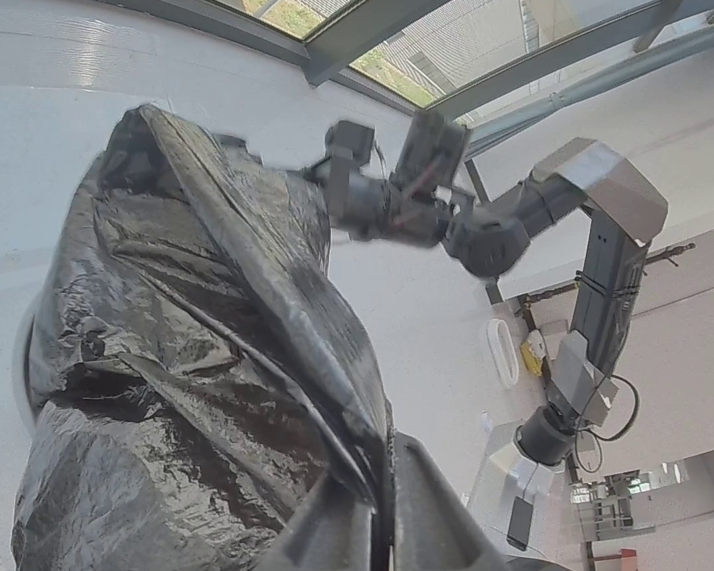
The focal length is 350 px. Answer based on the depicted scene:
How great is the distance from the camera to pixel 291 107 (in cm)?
97.6

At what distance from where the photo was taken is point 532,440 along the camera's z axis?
1.717 feet

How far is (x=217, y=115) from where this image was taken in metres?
0.727

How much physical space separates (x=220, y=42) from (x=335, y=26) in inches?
15.00

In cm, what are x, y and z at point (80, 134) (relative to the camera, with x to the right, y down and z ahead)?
(-46.8, -24.4, 45.7)

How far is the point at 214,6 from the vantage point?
0.705m

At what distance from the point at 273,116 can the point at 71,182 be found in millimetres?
596

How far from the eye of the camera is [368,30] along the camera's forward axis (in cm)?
89.6

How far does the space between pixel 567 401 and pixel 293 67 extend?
3.987ft

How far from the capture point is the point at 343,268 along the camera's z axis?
100.4 centimetres

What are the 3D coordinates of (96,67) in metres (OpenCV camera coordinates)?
(-0.497, -0.397, 0.485)

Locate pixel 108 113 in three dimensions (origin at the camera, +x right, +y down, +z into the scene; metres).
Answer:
(-0.455, -0.303, 0.504)

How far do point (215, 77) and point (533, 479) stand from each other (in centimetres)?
109.5

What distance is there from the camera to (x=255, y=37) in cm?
84.0

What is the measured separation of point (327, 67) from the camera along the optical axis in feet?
3.270

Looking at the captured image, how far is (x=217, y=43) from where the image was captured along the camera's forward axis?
762mm
